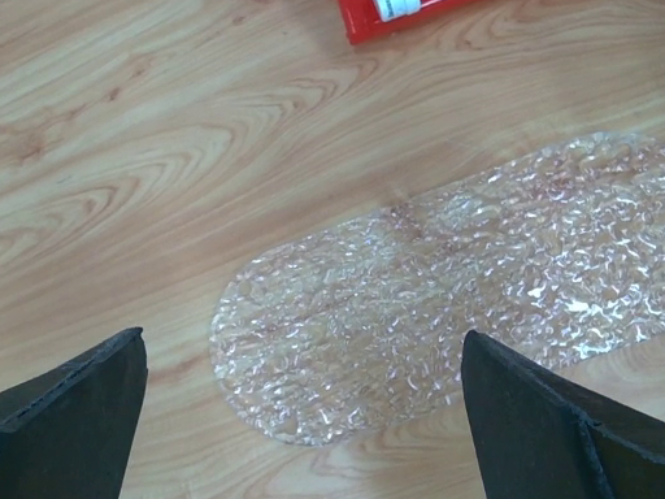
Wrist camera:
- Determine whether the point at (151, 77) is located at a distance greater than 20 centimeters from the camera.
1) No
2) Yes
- 2) Yes
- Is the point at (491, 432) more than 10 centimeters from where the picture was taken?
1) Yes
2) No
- 1) Yes
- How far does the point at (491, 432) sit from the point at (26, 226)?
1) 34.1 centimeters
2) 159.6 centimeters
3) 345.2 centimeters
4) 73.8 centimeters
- 1) 34.1 centimeters
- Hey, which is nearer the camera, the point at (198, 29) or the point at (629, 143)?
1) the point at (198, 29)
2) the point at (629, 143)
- 2) the point at (629, 143)
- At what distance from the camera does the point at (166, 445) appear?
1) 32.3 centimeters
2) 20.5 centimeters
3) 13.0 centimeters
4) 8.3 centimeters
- 1) 32.3 centimeters
